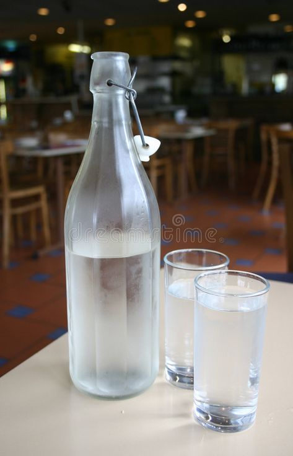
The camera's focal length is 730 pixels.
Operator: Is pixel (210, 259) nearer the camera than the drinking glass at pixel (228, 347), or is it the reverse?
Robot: The drinking glass at pixel (228, 347).
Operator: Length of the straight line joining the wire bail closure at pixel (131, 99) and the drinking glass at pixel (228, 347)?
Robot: 23.2 cm.
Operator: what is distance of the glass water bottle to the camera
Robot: 66.2 cm.
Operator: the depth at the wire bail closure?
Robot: 64.5 cm.
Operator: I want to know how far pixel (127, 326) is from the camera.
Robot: 66.1 cm.
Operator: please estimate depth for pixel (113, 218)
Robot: 66.1 cm.
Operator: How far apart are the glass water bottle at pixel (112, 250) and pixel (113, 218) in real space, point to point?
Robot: 2.9 cm.
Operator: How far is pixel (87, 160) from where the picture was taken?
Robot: 66.6 cm.
